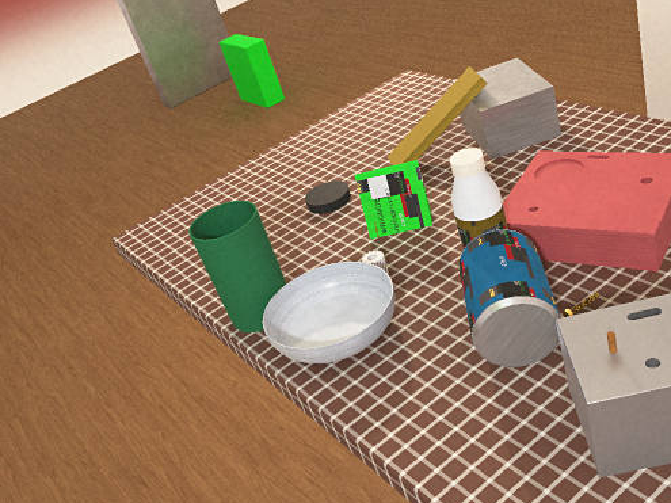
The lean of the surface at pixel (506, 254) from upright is 78°.
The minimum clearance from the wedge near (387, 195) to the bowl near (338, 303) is 0.100 m.
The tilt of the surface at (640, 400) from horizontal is 89°.
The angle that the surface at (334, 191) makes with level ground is 1°.
